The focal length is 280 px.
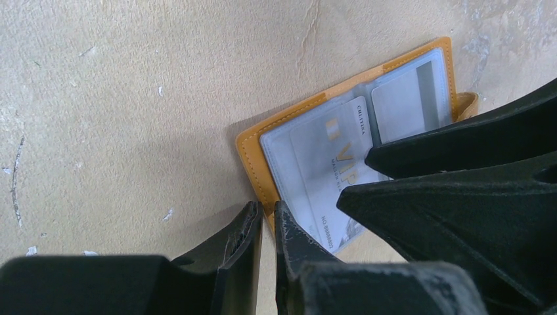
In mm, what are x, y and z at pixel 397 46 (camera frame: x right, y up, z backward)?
(71, 70, -174)

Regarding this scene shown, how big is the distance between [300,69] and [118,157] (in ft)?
0.319

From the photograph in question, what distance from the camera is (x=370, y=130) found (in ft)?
0.556

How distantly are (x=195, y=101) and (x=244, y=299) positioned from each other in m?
0.088

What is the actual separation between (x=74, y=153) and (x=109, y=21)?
0.054 metres

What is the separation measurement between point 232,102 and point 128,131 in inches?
1.88

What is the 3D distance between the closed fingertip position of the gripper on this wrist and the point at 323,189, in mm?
36

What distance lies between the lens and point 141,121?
122mm

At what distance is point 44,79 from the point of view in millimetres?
104

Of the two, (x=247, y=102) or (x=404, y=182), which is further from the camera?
(x=247, y=102)

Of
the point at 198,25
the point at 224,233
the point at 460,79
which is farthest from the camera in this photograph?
the point at 460,79

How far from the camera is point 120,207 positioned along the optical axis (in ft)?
0.415

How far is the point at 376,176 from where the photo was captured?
0.181 meters

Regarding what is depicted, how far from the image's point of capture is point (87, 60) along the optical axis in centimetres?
10.8

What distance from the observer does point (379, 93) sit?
0.166 metres

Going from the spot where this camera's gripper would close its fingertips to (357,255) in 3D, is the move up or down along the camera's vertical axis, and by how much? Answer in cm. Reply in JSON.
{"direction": "down", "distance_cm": 4.5}

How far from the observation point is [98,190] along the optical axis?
4.76 inches

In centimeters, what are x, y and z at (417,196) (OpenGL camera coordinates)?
(5.3, -1.4, -11.1)

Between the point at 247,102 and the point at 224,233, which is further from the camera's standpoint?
the point at 247,102

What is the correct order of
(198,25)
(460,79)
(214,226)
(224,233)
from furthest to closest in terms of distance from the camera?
(460,79) > (214,226) > (198,25) > (224,233)

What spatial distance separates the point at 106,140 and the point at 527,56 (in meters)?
0.320

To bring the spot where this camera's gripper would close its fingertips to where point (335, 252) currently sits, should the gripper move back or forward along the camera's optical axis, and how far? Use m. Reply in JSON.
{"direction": "forward", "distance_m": 0.035}

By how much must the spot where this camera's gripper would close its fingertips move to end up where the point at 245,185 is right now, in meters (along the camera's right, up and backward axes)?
(-0.012, 0.012, -0.003)

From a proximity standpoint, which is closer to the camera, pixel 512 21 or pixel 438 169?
pixel 438 169

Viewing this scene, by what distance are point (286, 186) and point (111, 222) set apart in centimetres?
8.4

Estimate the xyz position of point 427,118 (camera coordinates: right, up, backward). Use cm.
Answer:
(10.0, 2.9, -19.3)

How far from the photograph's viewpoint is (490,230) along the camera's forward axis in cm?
9.9
